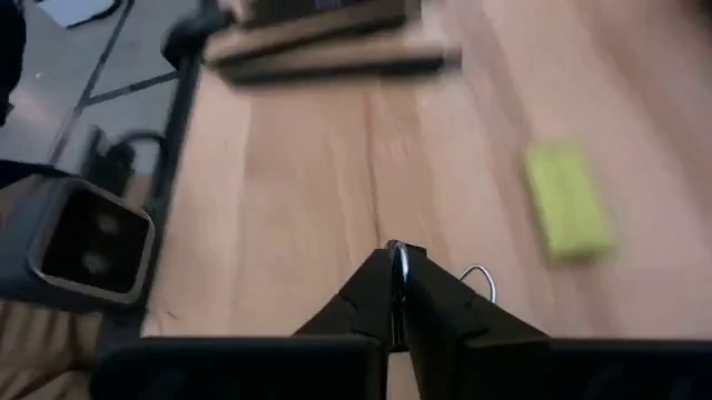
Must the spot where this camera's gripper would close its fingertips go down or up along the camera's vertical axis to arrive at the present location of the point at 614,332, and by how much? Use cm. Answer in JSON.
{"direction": "down", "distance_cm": 2.1}

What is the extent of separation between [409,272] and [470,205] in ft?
0.208

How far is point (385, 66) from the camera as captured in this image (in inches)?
7.35

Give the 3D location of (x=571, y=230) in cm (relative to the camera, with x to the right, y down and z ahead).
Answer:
(7.1, 1.0, 11.9)

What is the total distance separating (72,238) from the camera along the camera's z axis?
13.7 centimetres

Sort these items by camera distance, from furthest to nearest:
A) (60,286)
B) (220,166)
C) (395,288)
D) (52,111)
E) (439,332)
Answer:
(52,111)
(220,166)
(60,286)
(395,288)
(439,332)

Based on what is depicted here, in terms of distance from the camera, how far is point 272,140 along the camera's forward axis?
189mm

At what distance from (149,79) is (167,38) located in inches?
70.20

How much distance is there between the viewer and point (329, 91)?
19.4cm

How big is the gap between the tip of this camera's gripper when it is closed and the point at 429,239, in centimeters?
3.3

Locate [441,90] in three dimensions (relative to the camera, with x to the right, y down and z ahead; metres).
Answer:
(0.040, -0.053, 0.171)

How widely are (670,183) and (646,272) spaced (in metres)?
0.034

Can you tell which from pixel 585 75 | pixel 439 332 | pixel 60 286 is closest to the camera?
pixel 439 332

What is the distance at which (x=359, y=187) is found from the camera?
0.158m

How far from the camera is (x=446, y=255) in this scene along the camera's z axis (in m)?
0.132

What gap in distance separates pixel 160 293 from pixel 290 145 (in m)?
0.093

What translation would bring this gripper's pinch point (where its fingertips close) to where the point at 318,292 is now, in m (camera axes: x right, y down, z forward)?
(-0.026, 0.017, 0.031)

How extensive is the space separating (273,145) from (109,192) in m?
0.076

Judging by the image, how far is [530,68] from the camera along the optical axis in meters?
0.162

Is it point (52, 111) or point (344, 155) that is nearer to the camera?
point (344, 155)

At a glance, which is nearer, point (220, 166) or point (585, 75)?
point (585, 75)

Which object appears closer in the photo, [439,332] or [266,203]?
[439,332]

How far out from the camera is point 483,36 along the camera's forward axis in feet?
0.590

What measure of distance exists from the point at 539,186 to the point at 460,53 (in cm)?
8.3

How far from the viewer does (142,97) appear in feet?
5.582

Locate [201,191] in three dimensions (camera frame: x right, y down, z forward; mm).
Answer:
(-81, -5, 187)

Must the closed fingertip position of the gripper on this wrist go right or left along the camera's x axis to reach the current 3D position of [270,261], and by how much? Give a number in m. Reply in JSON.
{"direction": "left", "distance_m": 0.048}
